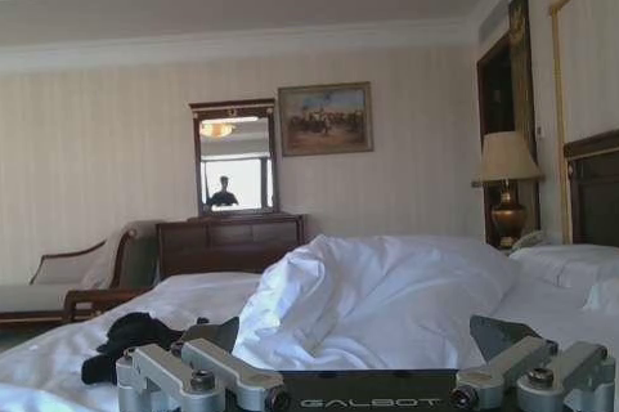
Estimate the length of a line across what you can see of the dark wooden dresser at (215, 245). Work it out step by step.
True size ≈ 114.3 cm
Edges: (158, 249), (304, 239)
Apparent size = √((304 − 158)² + (249 − 239)²) = 146 px
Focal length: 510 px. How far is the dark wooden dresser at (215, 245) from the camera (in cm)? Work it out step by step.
Depth = focal length × true size / apparent size = 510 × 114.3 / 146 = 399.3 cm
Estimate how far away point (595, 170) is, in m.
2.39
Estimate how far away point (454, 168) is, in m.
4.38
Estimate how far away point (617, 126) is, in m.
2.27
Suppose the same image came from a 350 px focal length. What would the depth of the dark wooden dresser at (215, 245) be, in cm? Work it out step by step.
Depth = focal length × true size / apparent size = 350 × 114.3 / 146 = 274.0 cm
